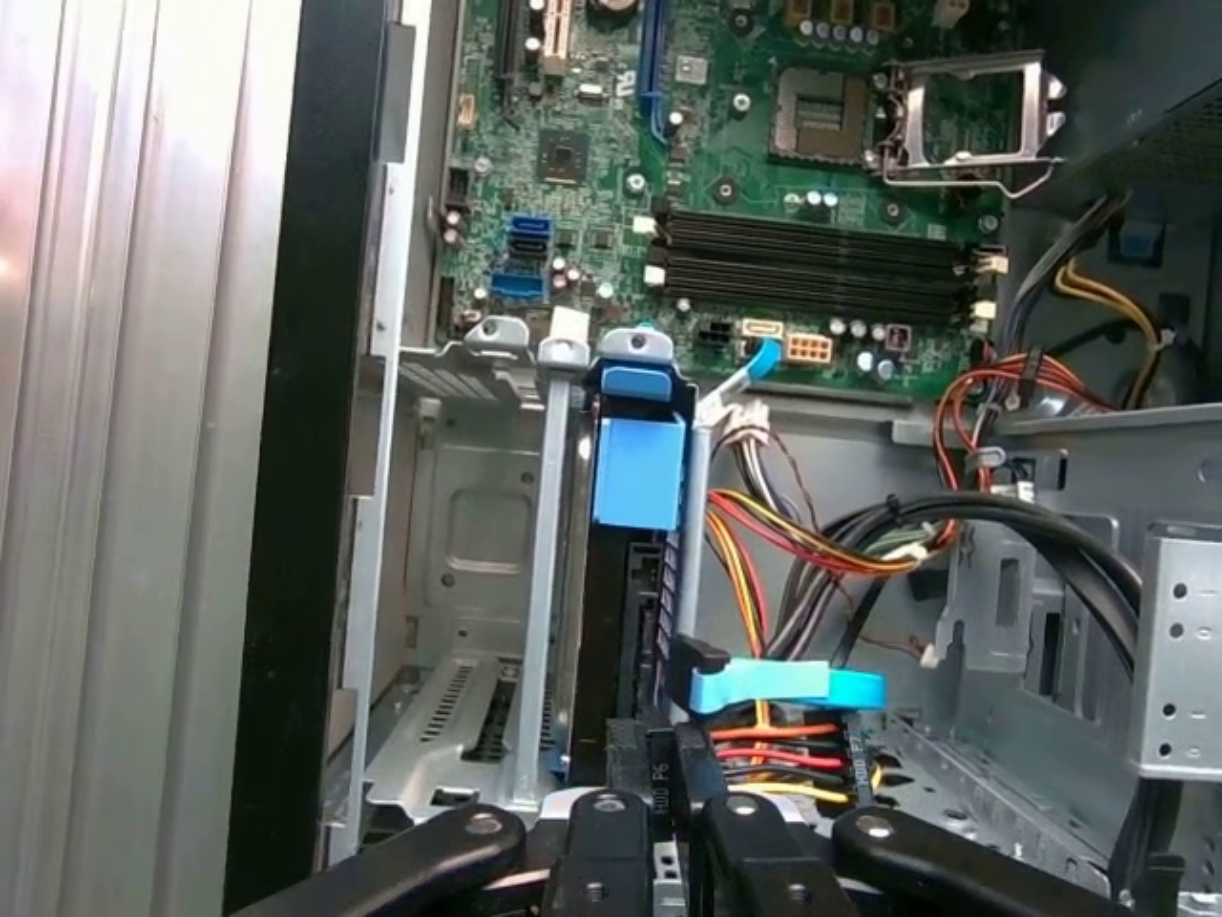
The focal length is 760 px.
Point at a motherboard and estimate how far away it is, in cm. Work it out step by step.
Pixel: (663, 161)
Edges: (452, 160), (1002, 202)
Apparent span = sqrt((1002 - 452)^2 + (202 - 160)^2) = 552 px
True span: about 24.6 cm
Depth = focal length * true span / apparent span = 760 * 24.6 / 552 = 33.9 cm
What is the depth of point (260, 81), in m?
0.337
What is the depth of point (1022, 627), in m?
0.295
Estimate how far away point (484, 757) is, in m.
0.222
